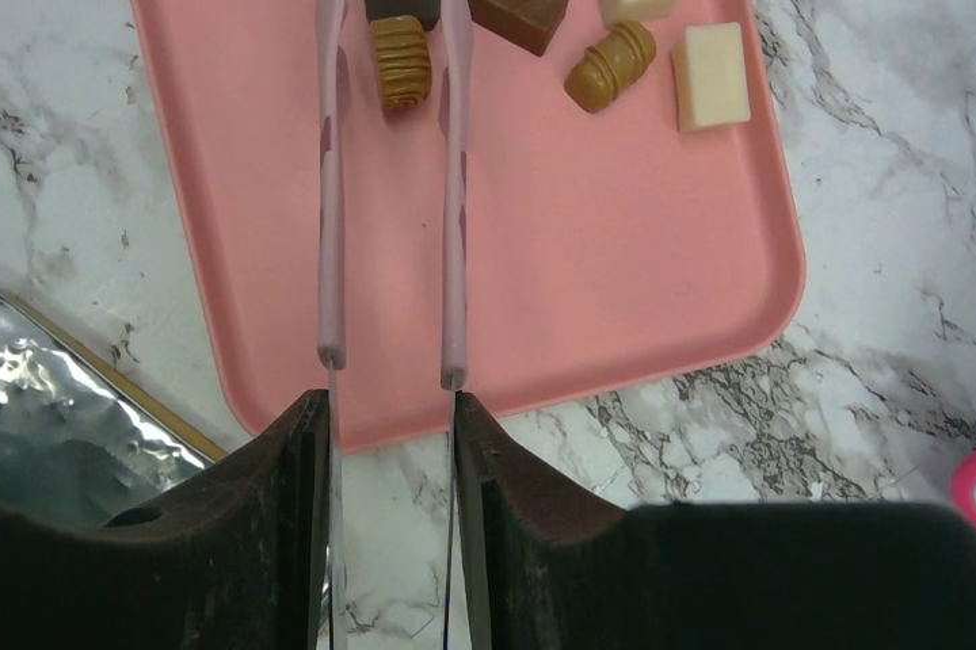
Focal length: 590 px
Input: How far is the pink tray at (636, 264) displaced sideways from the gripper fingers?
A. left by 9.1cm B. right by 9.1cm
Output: B
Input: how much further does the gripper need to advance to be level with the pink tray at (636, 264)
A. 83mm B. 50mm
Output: A
